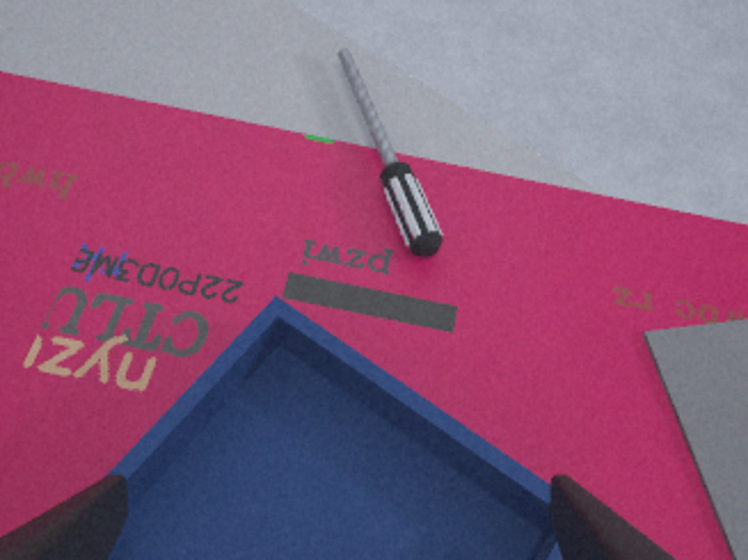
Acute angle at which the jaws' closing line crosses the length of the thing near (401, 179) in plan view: 71 degrees
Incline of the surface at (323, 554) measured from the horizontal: 0 degrees
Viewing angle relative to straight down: 31 degrees
